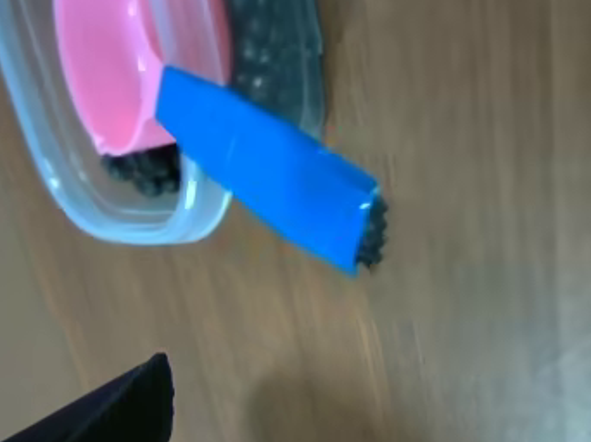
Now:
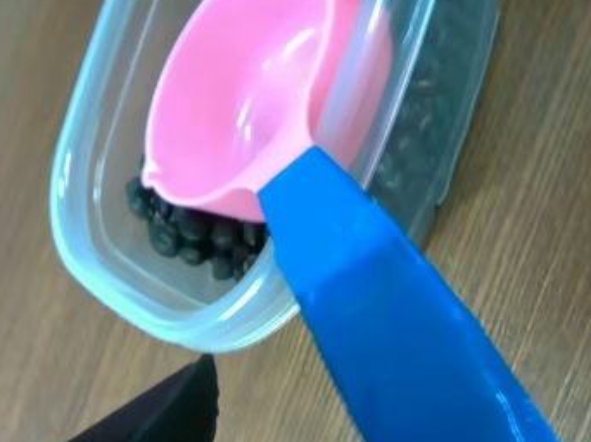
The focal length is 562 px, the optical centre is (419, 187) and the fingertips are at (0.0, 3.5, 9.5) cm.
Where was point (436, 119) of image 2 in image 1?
out of view
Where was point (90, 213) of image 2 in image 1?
[87, 192]
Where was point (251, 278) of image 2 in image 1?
[185, 180]
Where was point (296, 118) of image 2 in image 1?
[146, 52]
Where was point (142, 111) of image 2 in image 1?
[75, 103]
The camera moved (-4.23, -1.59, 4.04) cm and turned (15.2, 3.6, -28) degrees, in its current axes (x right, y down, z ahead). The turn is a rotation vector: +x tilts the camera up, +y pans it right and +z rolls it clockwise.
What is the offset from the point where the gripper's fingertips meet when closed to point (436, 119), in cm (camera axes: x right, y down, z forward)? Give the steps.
In image 1: out of view, so can't triangulate
Depth by eye: about 16.1 cm
Right of the camera = (x - centre x) * depth / focal length = (436 - 419) * 16.1 / 562 = 0.5 cm
Down from the camera = (y - centre y) * depth / focal length = (119 - 187) * 16.1 / 562 = -1.9 cm
From the fingertips = (right, down, depth) - fingertips = (0.5, -1.9, 16.1) - (0.0, 3.5, 9.5) = (0.5, -5.4, 6.6) cm
Between the fingers? no
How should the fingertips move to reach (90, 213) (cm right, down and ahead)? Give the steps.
In image 1: (87, 192)
Lens distortion: small
Without the rotation = (87, 192) rotated by (-15.2, -3.6, 28) degrees = (41, 167)
Parallax in x = 41 - 90 = -49 px
Pixels from centre = 41 - 419 = -378 px
Depth = (focal length * move right - pixels from centre * move ahead) / parallax = (562 * (-4.23) - (-378) * 4.04) / (-49) = (-2377.26 - (-1527.12)) / (-49) = -850.14 / (-49) = 17.3 cm
Right of the camera = (x - centre x) * depth / focal length = (90 - 419) * 17.3 / 562 = -10.1 cm
Down from the camera = (y - centre y) * depth / focal length = (213 - 187) * 17.3 / 562 = 0.8 cm
From the fingertips = (right, down, depth) - fingertips = (-10.1, 0.8, 17.3) - (0.0, 3.5, 9.5) = (-10.1, -2.7, 7.8) cm
Between the fingers? no
